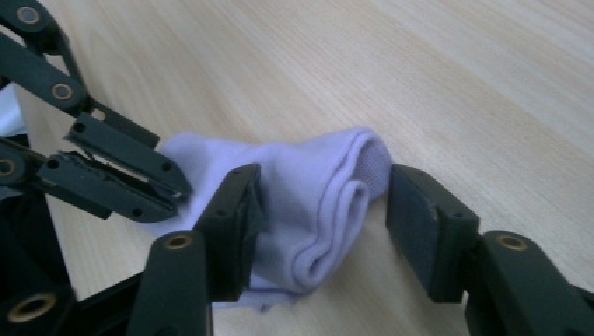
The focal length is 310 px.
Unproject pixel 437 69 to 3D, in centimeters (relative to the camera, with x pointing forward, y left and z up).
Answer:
(12.3, -5.7, 4.0)

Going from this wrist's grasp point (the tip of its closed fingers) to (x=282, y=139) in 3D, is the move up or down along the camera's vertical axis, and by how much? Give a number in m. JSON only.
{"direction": "up", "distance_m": 0.019}

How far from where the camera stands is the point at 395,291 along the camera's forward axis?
4.03 inches

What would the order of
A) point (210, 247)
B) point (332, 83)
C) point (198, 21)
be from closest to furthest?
1. point (210, 247)
2. point (332, 83)
3. point (198, 21)

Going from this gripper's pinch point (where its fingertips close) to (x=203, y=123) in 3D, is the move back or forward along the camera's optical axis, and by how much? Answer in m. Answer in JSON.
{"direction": "forward", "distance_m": 0.035}

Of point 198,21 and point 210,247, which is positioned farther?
point 198,21

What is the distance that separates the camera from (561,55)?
11.1 centimetres

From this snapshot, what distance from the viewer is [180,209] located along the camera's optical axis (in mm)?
104

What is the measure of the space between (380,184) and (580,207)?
6.4 centimetres

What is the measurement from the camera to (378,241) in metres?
0.11

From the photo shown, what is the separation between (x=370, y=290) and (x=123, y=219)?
11.5cm

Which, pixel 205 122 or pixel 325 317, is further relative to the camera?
pixel 205 122

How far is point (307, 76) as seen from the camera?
13.9 cm

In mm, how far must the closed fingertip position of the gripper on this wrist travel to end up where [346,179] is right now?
32

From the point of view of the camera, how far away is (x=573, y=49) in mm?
110

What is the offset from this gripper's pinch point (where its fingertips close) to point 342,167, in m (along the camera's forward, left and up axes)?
(-0.029, -0.004, 0.007)

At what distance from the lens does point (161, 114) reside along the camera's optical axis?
15.7 centimetres

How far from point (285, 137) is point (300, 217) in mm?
57

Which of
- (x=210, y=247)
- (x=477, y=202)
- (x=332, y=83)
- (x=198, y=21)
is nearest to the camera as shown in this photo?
(x=210, y=247)

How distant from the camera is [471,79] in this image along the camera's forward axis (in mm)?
117

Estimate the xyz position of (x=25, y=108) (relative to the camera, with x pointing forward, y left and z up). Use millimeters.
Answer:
(191, 171, 38)

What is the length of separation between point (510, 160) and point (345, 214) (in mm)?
68

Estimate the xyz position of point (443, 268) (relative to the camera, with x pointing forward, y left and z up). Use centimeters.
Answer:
(6.5, -3.2, -2.2)

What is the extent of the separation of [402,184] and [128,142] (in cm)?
8.4

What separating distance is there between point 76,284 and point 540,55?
8.54 inches

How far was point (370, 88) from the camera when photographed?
12.8 centimetres
